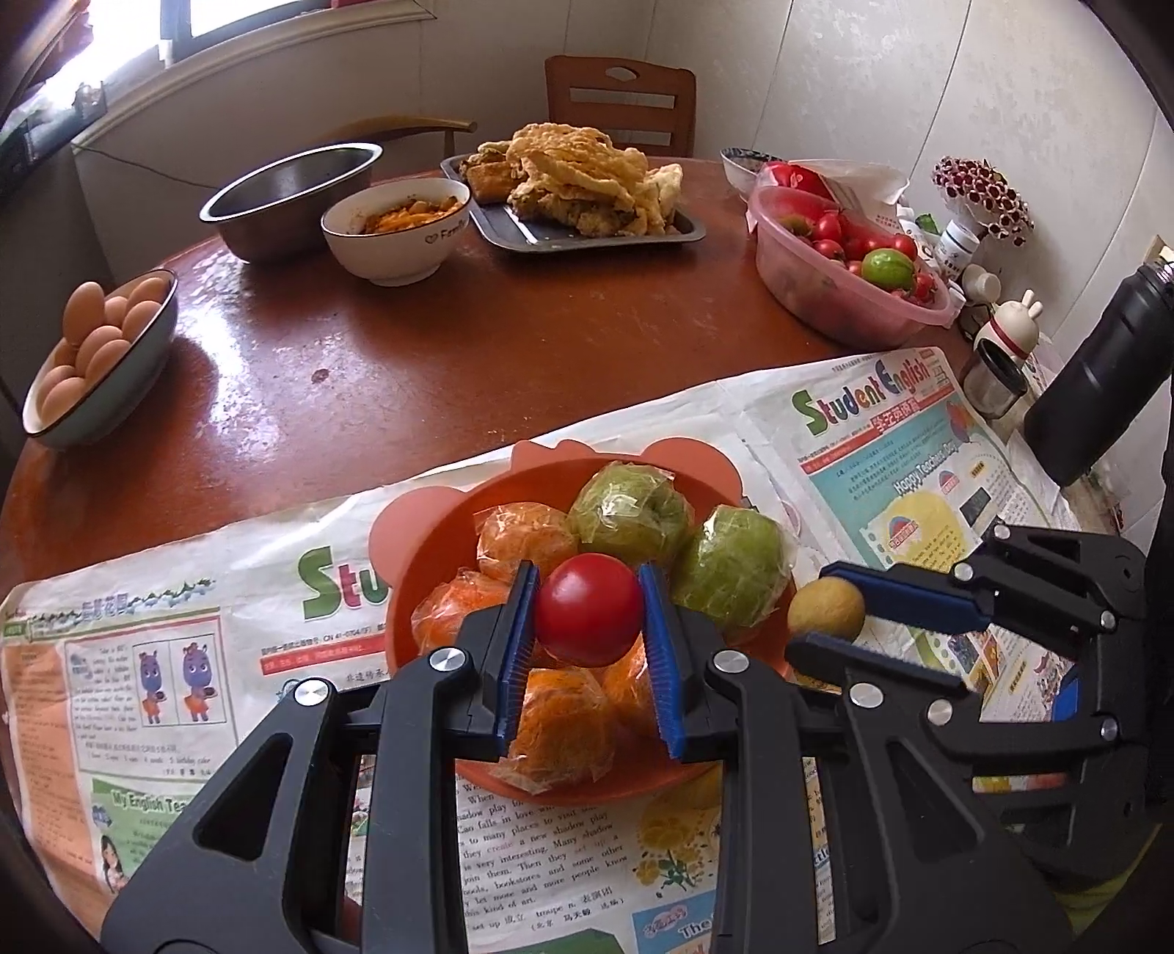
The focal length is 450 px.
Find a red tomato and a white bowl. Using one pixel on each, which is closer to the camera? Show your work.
Red tomato: pixel (588, 621), depth ~ 10.1 cm
White bowl: pixel (397, 235), depth ~ 24.2 cm
Depths: 10.1 < 24.2
Closer to the camera: red tomato
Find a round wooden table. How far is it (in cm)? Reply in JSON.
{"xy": [478, 353], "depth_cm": 26.3}
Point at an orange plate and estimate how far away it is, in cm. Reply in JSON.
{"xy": [412, 588], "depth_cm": 15.1}
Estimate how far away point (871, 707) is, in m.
0.06
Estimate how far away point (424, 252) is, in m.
0.27
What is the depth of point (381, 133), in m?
0.76
